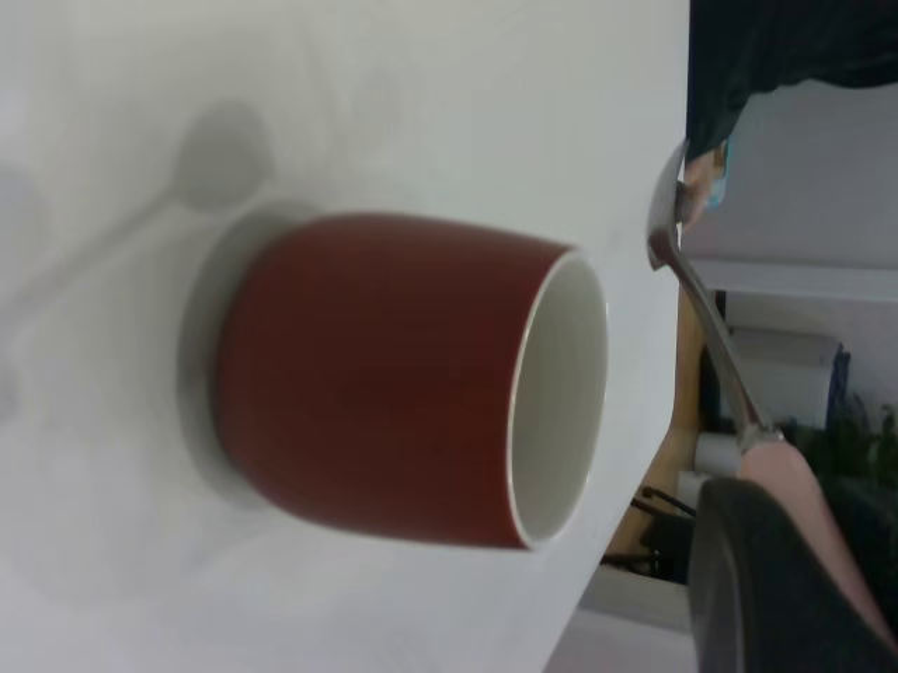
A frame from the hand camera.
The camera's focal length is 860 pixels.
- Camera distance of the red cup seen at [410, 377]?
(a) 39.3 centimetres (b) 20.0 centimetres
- b
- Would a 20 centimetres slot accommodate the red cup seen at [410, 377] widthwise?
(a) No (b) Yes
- b
